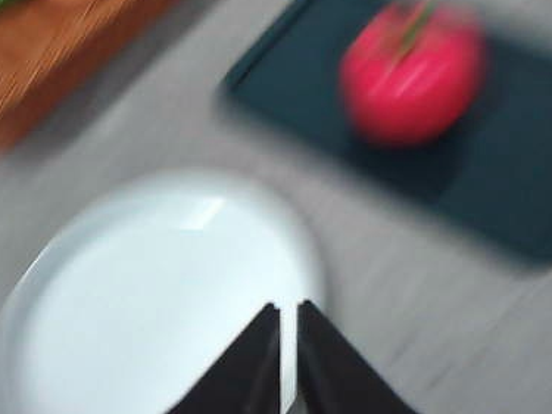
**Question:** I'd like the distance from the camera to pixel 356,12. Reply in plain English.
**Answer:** About 20.4 in from the camera.

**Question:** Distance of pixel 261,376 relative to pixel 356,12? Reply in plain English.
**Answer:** My estimate is 18.3 in.

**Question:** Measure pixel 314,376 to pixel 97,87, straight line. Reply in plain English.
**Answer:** Around 17.9 in.

